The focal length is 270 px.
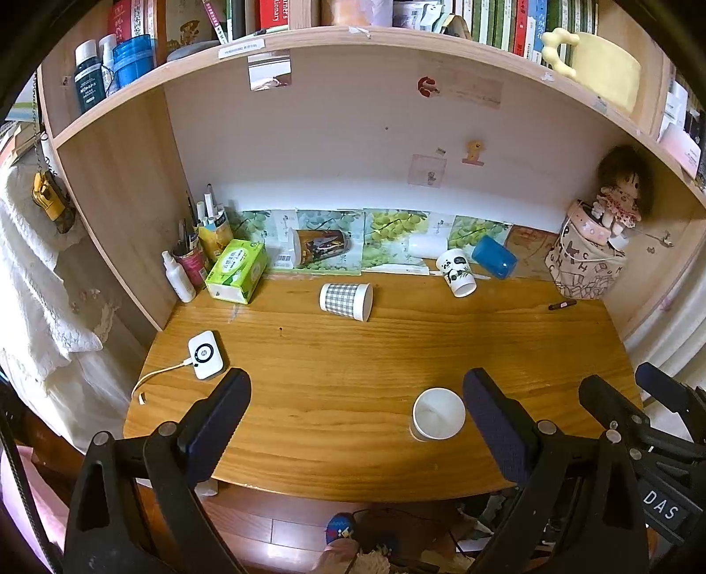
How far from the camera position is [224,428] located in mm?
83

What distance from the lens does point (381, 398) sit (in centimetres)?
41.1

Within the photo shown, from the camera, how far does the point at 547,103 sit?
0.33 meters

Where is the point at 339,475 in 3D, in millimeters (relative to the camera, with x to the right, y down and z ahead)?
(-20, 261, 330)

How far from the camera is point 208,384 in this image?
415 millimetres

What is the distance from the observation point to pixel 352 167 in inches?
20.08

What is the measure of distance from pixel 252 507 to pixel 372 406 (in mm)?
899

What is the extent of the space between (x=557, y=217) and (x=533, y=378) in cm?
41.8

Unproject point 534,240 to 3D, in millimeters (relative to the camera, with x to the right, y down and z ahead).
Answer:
(482, -145, 598)

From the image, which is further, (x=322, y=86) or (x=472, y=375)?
(x=322, y=86)

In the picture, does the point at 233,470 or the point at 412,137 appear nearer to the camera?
the point at 233,470

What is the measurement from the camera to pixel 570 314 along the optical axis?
51.7 cm

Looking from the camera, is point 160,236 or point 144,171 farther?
point 160,236

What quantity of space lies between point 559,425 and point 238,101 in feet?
2.84

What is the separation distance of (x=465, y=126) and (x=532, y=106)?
163 mm

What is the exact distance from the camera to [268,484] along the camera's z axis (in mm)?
314

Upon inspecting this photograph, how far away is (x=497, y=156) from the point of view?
1.481ft
